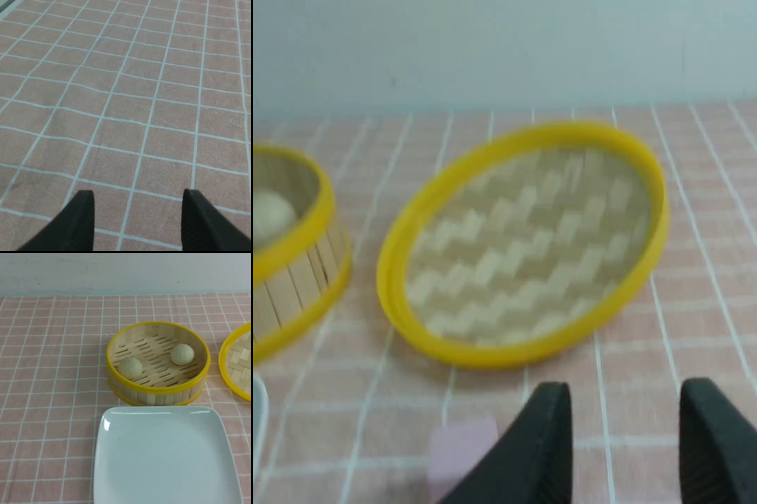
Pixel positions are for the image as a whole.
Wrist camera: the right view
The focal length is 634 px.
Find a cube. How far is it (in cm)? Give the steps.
Position in the image: (459, 448)
Edges: (427, 476), (488, 415)
Apparent span = √((488 − 427)² + (476 − 415)²) = 86 px
Actual span ≈ 4.4 cm
Distance = focal length × actual span ÷ apparent span = 634 × 4.4 ÷ 86 = 32.4 cm
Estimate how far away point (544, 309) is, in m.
0.442
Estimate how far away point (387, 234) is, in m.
0.566
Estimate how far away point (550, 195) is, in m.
0.523
